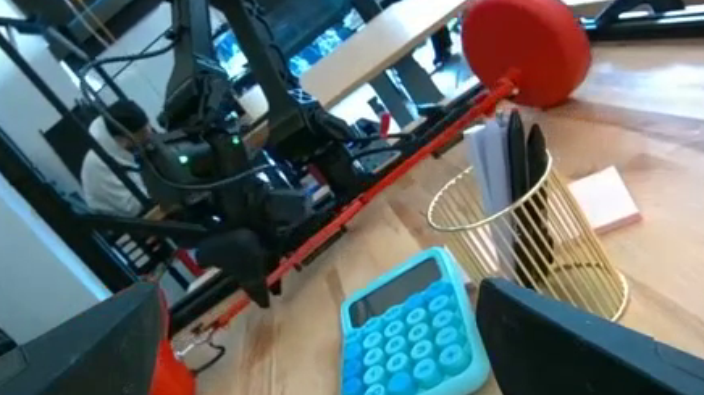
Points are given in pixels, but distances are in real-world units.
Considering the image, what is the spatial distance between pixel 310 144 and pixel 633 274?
1.489ft

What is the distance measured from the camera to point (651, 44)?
0.621 m

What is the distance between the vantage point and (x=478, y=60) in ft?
2.169

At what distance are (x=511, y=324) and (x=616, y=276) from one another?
0.284m

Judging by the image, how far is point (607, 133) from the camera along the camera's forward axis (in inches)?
20.37

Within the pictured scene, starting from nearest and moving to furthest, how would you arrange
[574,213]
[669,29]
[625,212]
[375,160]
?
[574,213], [625,212], [669,29], [375,160]

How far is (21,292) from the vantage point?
369.5cm

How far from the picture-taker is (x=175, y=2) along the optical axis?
0.626m

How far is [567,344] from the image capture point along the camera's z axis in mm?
85

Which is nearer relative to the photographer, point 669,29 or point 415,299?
point 415,299

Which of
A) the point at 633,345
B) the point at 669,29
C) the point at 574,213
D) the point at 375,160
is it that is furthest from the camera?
the point at 375,160

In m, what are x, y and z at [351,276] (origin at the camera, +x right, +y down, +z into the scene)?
(-0.002, 0.087, 0.579)

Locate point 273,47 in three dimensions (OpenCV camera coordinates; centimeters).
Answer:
(-10.8, -20.3, 71.5)

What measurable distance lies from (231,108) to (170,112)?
7.0 centimetres

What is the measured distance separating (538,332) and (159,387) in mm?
540

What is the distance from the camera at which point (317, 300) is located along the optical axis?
58.3 cm

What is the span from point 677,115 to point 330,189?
430 millimetres

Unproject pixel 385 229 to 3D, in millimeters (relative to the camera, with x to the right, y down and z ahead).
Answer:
(37, 38, 628)

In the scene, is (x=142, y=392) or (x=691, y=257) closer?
(x=142, y=392)

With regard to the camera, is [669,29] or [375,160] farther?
[375,160]

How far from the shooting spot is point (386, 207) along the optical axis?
2.231 ft

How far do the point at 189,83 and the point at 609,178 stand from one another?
0.413 m

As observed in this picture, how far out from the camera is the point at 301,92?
2.335ft
